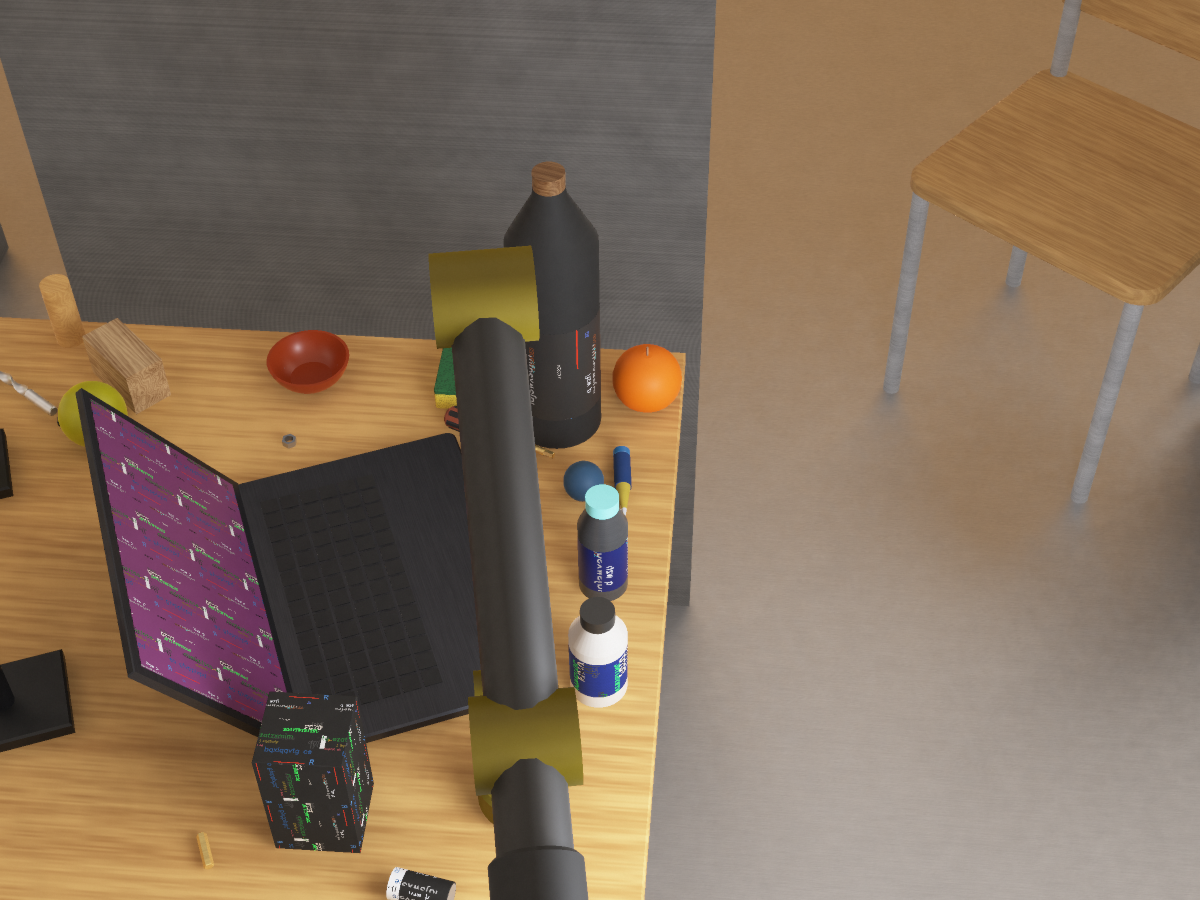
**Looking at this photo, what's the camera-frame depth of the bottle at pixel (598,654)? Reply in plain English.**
Roughly 1.45 metres from the viewpoint.

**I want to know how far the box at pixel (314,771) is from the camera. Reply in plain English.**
I'd estimate 1.32 metres.

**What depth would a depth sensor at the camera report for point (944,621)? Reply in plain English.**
2.65 metres from the camera.

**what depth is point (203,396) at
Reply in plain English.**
Around 1.78 metres.

